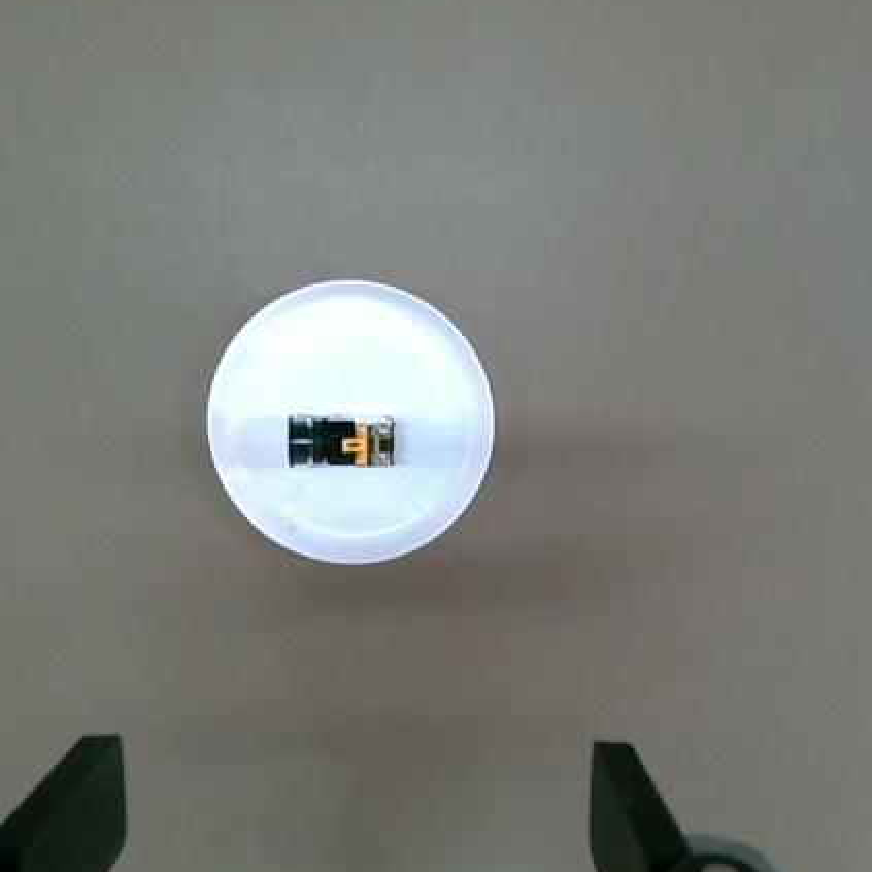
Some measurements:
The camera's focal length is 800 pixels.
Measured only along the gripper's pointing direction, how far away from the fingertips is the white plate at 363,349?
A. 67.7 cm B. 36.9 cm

B

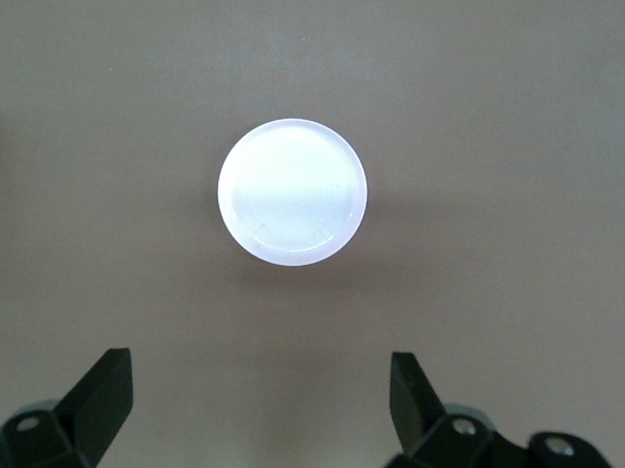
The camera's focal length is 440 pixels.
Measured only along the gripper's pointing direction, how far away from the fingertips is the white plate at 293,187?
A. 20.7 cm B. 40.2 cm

B

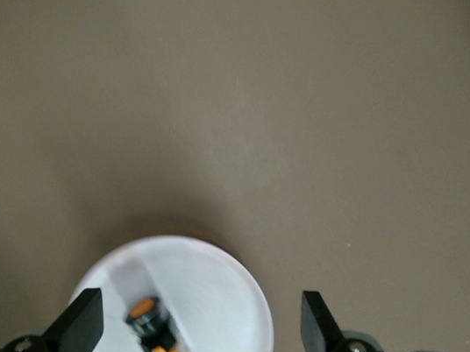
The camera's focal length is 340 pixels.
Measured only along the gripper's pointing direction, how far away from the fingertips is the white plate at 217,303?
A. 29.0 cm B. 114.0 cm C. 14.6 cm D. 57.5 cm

C

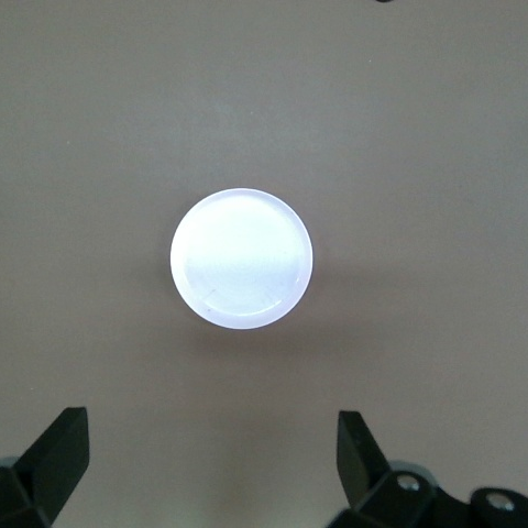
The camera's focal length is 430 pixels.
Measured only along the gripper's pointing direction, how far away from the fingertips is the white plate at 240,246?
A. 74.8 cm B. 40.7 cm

B

